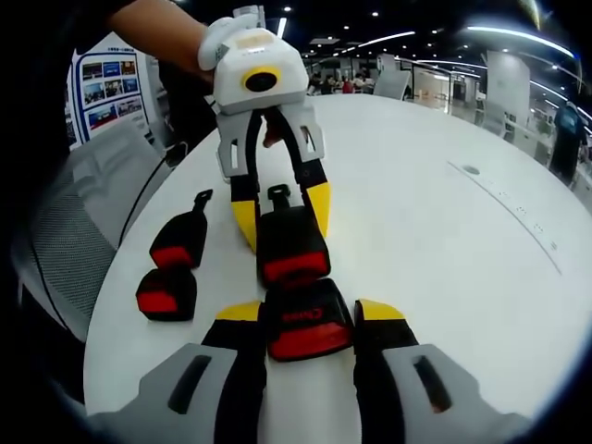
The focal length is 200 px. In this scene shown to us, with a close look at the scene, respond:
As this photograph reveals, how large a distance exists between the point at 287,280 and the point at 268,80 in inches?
5.40

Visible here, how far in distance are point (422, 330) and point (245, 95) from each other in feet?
0.67

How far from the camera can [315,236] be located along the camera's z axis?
143 mm

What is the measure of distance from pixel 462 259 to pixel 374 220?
10.4cm

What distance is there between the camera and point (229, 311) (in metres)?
0.09

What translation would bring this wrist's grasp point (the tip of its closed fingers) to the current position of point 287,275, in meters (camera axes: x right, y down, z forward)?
(-0.014, -0.023, 0.005)

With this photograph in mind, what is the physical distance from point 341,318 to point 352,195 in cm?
16.7

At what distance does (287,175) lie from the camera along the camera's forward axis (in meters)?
0.30

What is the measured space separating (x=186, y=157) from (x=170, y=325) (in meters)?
0.53

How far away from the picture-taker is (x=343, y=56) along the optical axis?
4253 millimetres

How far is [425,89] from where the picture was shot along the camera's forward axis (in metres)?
3.85

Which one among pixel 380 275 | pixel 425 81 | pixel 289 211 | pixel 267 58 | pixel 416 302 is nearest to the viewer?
pixel 267 58

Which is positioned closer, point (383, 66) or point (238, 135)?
point (238, 135)

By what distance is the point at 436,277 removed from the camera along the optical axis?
13.0cm

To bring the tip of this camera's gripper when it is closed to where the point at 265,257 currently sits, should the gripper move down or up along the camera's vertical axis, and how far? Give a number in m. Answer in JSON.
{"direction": "up", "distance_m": 0.035}

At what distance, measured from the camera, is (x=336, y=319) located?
9.7 cm

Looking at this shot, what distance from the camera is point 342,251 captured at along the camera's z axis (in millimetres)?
169

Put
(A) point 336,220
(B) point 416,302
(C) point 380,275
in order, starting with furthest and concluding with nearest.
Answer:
1. (A) point 336,220
2. (C) point 380,275
3. (B) point 416,302

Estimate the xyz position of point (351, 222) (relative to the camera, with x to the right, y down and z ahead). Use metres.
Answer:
(0.051, 0.004, 0.198)

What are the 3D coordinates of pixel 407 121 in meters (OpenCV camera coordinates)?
(0.352, -0.324, 0.529)

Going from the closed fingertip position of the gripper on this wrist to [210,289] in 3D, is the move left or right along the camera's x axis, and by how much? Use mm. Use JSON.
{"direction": "left", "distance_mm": 84}

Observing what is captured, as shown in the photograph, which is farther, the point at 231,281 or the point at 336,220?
the point at 336,220

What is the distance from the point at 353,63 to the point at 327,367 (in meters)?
6.51

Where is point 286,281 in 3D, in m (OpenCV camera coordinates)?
(-0.011, 0.043, 0.129)

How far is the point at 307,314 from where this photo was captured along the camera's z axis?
0.331 ft

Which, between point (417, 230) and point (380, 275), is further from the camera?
point (417, 230)

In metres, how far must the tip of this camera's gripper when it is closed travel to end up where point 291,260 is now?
0.04
